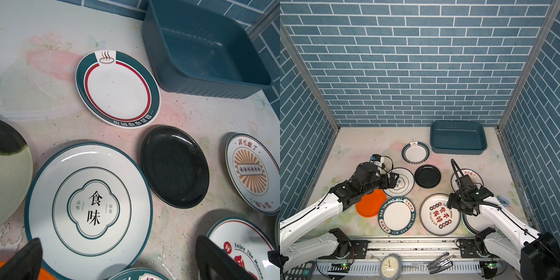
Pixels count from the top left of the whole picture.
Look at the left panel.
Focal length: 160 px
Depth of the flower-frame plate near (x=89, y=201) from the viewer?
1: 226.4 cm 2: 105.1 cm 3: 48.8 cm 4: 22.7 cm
4
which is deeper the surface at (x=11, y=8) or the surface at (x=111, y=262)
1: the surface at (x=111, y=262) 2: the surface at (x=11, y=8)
2
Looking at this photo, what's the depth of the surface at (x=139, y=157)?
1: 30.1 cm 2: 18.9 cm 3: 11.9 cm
1
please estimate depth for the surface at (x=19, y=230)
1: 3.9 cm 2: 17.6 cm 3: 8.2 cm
2
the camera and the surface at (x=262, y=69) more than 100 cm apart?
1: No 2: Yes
1
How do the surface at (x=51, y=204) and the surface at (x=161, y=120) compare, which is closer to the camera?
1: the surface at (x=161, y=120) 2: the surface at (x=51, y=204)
2
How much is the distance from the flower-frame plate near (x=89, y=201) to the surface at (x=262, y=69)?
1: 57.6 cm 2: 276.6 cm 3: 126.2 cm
1
